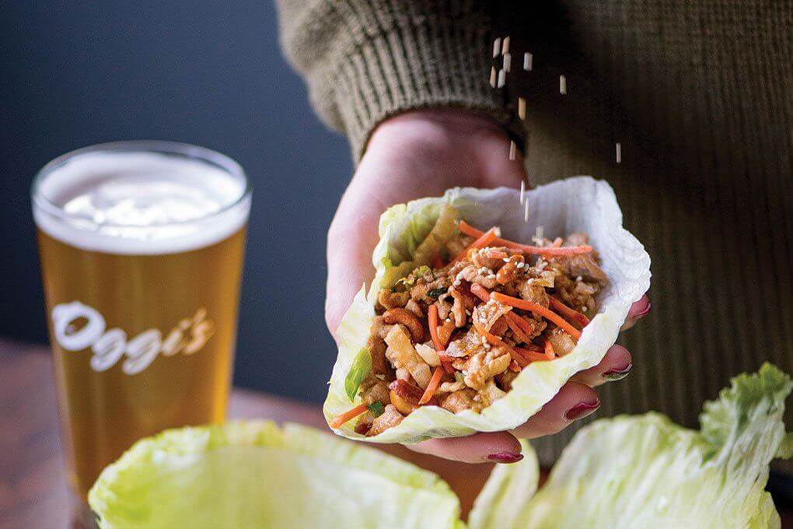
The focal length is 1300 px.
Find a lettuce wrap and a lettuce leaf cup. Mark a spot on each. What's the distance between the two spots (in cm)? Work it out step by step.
Lettuce wrap: pixel (428, 241), depth ≈ 47.7 cm
Lettuce leaf cup: pixel (480, 300), depth ≈ 45.1 cm
Difference in the image plane ≈ 2.7 cm
Depth difference = 47.7 - 45.1 = 2.6 cm
Distance = sqrt(difference in the image plane^2 + depth difference^2) = sqrt(2.7^2 + 2.6^2) = 3.7 cm
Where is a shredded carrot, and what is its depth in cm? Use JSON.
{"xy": [527, 247], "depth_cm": 47.2}
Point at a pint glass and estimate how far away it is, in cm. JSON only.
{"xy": [141, 290], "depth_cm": 53.7}
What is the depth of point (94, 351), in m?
0.543
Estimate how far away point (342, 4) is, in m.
0.553
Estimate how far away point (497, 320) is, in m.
0.442
